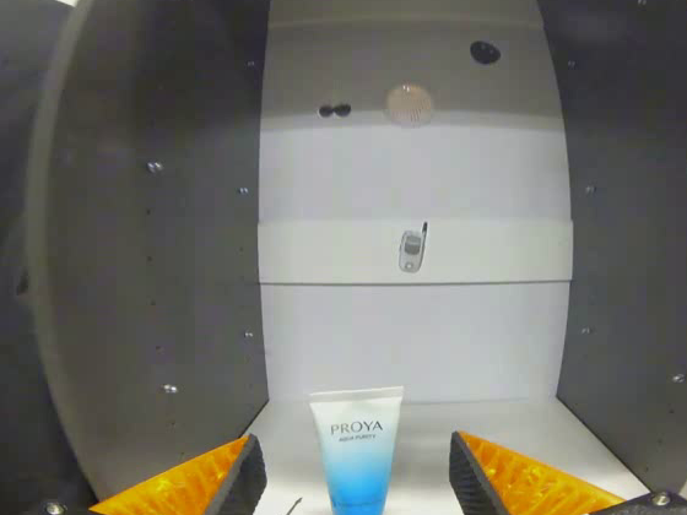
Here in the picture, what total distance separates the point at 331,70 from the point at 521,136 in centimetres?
30.3

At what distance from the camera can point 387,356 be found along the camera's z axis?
0.556 m

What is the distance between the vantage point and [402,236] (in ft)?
1.775

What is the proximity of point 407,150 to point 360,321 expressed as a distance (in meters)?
0.287

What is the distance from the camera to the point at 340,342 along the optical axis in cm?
56.2

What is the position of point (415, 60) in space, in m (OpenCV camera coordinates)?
(0.104, -0.340, 0.517)

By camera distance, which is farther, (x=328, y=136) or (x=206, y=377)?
(x=328, y=136)

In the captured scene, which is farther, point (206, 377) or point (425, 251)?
point (425, 251)

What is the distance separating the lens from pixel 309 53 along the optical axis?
0.534 metres

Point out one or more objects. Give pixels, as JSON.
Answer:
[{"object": "blue-and-white tube", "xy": [358, 465]}]

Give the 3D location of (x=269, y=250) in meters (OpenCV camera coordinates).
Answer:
(-0.107, -0.011, 0.564)

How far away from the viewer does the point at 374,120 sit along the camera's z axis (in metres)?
0.533

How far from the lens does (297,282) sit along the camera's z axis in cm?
56.3

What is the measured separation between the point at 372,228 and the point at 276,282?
163mm

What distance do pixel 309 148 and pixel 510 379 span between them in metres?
0.495

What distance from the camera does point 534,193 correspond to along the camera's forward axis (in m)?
0.512

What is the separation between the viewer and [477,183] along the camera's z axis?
20.57 inches
